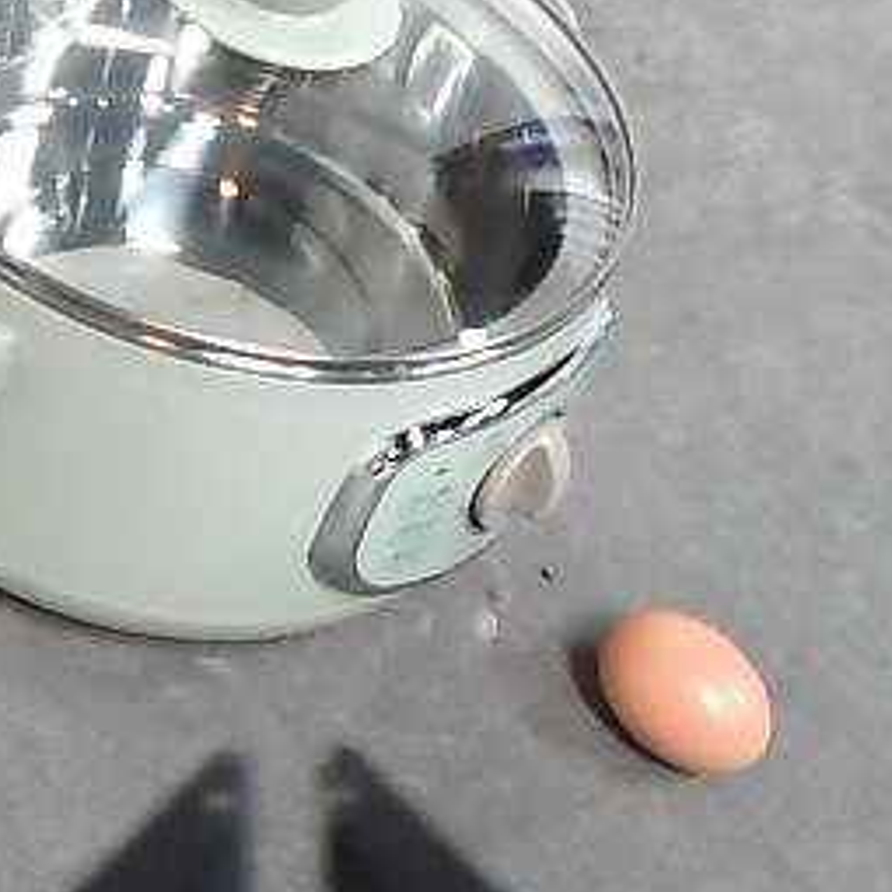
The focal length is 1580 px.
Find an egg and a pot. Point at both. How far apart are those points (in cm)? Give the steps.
Egg: pixel (690, 690), depth ≈ 48.3 cm
Pot: pixel (89, 484), depth ≈ 40.8 cm
Gap across the image ≈ 18.5 cm
Depth gap = 48.3 - 40.8 = 7.5 cm
Distance = √(gap across the image² + depth gap²) = √(18.5² + 7.5²) = 20.0 cm
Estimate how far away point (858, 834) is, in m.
0.507
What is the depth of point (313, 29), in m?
0.416
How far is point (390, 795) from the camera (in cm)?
47.1
